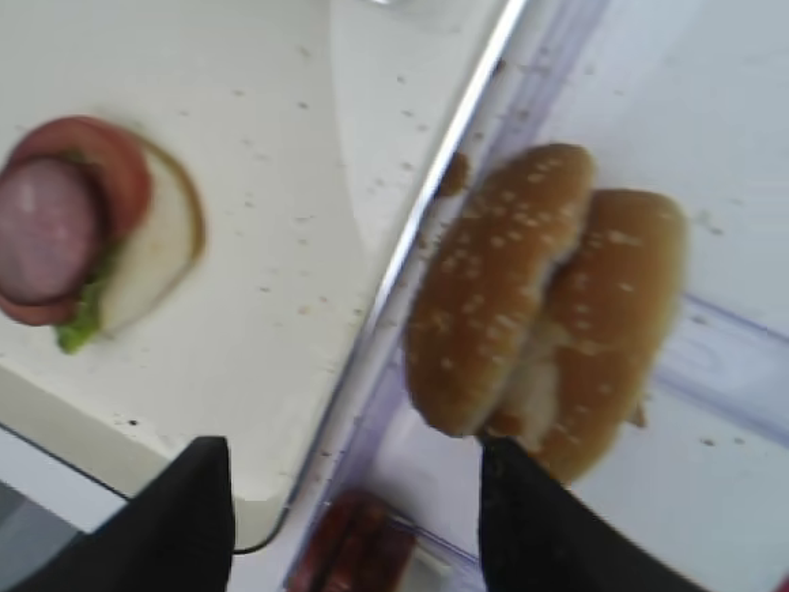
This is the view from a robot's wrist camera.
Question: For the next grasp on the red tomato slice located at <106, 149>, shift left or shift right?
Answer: Left.

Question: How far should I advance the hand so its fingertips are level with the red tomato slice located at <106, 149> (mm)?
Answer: 161 mm.

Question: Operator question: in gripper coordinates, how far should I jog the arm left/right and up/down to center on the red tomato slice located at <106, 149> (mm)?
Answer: 94 mm left, 36 mm up.

